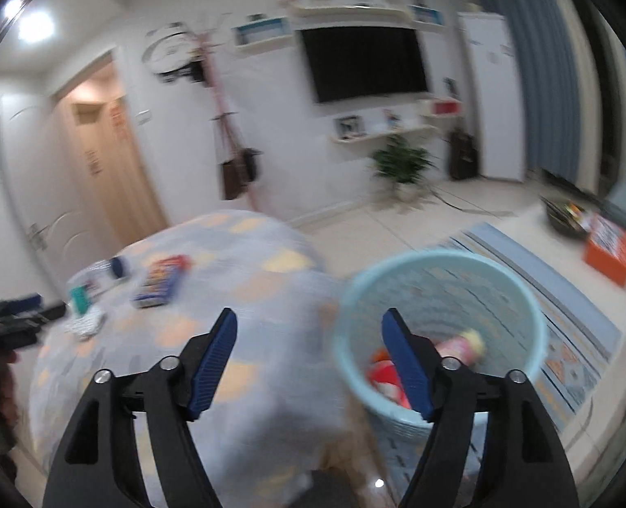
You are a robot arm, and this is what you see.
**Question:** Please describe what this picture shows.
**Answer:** The picture shows a living room viewed from behind black and blue gripper fingers, with several items on a patterned cloth to the left, a light blue basket to the right, and a television mounted on the far wall.

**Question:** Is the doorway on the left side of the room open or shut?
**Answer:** It is open.

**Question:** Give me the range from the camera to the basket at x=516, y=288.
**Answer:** 25 cm

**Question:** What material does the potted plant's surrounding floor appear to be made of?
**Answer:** The floor around the potted plant appears to be made of pale, glossy tiles.

